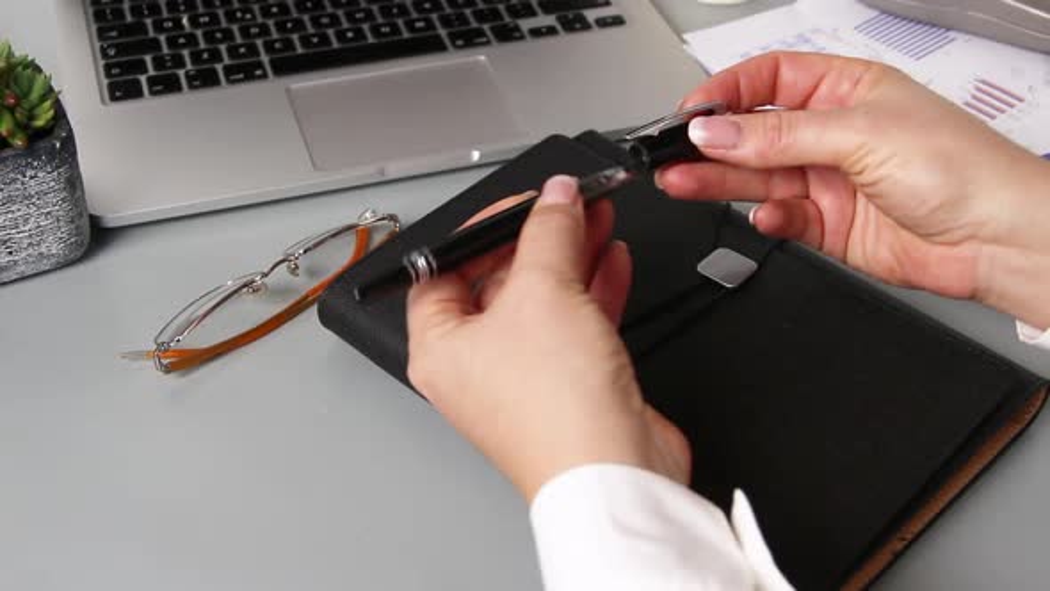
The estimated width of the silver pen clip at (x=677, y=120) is 0.5 centimeters.
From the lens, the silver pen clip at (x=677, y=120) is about 68.6 centimeters away.
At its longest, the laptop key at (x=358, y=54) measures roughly 8.7 centimeters.
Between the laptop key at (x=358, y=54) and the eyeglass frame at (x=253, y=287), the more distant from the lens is the laptop key.
